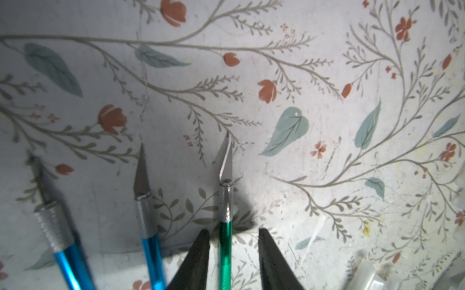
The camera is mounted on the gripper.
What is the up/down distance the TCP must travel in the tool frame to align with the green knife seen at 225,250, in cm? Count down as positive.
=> 0.8
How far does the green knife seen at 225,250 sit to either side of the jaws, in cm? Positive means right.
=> -0.4
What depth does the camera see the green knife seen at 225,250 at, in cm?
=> 9.7
